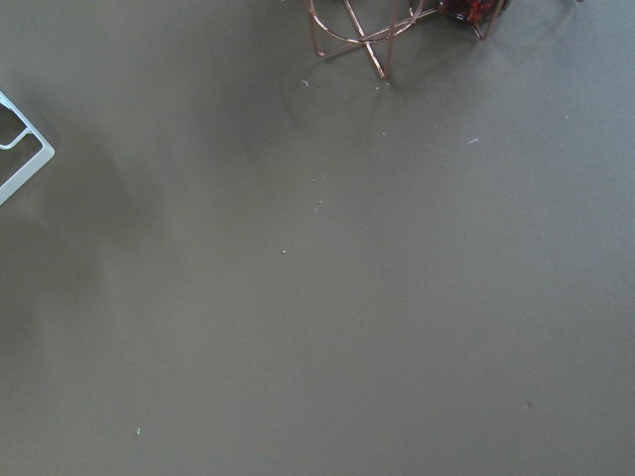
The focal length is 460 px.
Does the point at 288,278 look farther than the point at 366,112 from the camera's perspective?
No

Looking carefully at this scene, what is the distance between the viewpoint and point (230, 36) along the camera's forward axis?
1.347 ft

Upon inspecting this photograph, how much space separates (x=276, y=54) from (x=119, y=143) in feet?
0.51

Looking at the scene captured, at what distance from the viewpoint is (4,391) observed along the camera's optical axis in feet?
1.18

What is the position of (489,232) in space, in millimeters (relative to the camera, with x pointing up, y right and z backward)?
(6, 131, -352)

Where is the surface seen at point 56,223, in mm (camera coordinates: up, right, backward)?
(14, -219, -386)

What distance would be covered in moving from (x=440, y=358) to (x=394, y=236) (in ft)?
0.31

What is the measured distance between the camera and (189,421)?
33.9cm

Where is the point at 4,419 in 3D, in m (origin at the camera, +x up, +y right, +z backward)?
(-0.139, -0.242, -0.354)

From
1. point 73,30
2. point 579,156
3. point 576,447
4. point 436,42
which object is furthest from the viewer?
point 73,30

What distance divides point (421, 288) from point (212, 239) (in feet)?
0.55

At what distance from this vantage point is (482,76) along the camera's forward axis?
1.249 ft

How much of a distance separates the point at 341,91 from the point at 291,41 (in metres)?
0.07

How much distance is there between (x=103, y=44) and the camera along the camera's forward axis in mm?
421

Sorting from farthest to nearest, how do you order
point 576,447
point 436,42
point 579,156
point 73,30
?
1. point 73,30
2. point 436,42
3. point 579,156
4. point 576,447

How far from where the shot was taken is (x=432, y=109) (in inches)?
14.89

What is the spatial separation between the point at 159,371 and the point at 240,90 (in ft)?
0.79

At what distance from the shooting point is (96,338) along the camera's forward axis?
36.1 centimetres

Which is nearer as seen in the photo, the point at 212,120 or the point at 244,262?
the point at 244,262

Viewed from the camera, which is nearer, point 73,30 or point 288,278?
point 288,278

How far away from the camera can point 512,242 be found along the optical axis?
0.35 meters

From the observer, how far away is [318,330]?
0.34 m

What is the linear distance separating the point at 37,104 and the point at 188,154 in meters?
0.15
